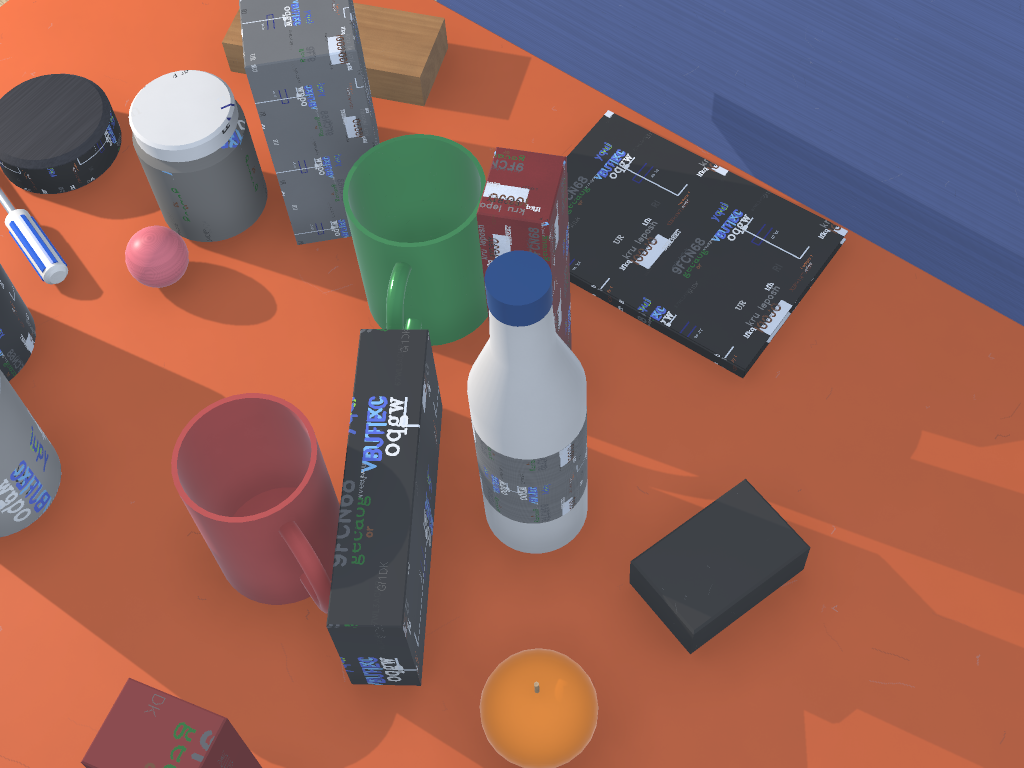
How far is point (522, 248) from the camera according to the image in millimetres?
720

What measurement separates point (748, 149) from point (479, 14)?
0.344 m

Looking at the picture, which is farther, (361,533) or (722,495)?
(722,495)

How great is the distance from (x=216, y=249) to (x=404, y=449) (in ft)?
0.861

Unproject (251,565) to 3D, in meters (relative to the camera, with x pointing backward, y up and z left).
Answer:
(-0.756, -0.097, 0.139)

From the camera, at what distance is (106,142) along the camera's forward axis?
0.958 meters

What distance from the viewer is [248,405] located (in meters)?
0.754

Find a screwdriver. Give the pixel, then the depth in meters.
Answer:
[34,243], 0.923 meters

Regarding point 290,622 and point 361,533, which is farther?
point 290,622

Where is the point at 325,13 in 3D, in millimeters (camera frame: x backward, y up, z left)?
(-809, 212, 107)

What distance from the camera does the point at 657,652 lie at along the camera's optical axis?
777 millimetres

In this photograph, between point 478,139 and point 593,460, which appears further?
point 478,139

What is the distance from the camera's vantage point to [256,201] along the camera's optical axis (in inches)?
36.57

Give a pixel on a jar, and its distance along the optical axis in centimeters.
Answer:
[198,155], 86.5 centimeters

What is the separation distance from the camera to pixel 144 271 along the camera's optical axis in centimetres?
89.3

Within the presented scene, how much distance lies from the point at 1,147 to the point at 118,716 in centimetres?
50.2

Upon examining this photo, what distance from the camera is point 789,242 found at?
904mm

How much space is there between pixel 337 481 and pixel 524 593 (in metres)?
0.133

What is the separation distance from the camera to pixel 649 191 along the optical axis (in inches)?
36.63
